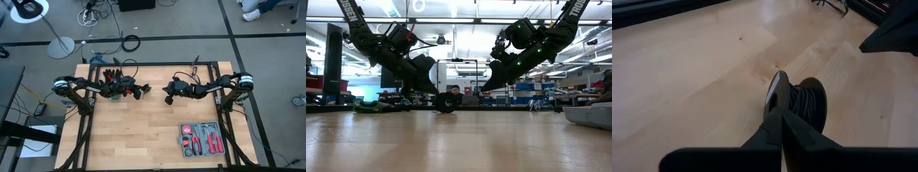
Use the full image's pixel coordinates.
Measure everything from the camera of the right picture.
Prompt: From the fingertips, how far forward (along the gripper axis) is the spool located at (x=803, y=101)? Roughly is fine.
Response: 4 centimetres.

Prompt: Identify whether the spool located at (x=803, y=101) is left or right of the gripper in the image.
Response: Right.

